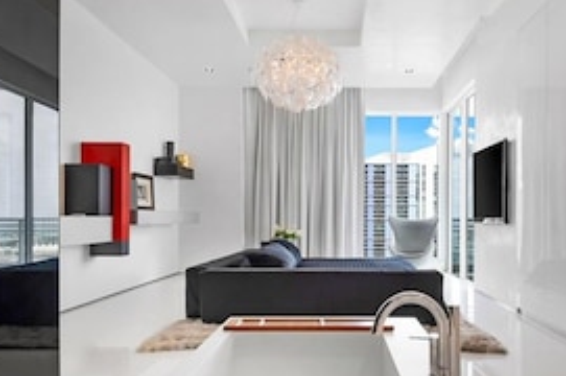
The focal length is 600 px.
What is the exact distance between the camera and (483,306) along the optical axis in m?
5.77

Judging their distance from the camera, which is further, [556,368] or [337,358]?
[556,368]

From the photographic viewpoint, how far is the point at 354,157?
924 centimetres

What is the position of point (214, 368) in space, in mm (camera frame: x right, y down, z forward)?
(-221, 602, 1948)

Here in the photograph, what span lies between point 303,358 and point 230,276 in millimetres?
2349

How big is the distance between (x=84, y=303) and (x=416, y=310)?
3286 millimetres

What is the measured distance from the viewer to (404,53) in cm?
716

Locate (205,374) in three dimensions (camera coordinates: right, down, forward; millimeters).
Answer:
(-236, 590, 1848)

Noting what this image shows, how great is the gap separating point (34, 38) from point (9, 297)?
3.90 ft

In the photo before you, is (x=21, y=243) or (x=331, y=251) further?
(x=331, y=251)

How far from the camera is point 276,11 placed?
21.7 feet

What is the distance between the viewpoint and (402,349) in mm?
1878

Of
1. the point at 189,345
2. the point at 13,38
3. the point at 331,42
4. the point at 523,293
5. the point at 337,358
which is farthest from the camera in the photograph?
the point at 331,42

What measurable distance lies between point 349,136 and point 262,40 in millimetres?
2595

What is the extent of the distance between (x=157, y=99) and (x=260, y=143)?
1.76 m

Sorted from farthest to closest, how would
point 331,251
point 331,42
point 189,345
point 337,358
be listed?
point 331,251 > point 331,42 > point 189,345 > point 337,358

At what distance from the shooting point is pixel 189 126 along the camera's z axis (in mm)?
9235

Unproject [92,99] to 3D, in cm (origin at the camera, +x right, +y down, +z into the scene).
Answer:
(-185, -85, 620)

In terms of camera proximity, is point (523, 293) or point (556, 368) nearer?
point (556, 368)

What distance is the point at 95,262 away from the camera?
6248 mm

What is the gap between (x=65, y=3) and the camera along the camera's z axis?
560 centimetres

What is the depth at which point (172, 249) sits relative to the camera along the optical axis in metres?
8.82

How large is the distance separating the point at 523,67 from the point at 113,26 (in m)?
4.05
